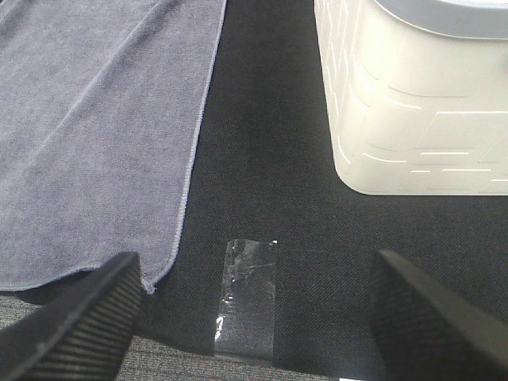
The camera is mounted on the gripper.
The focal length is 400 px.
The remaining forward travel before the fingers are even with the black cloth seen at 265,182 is 25cm.
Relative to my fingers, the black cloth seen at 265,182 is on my right.
